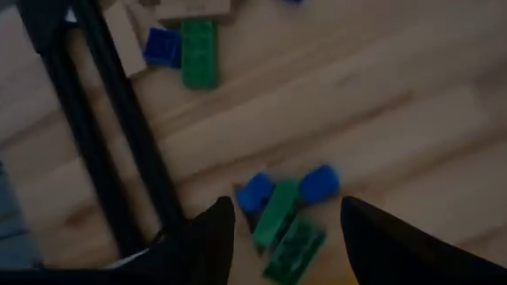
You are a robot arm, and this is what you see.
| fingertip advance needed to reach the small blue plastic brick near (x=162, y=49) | 207 mm |
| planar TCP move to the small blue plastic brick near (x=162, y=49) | 112 mm to the left and 63 mm up |
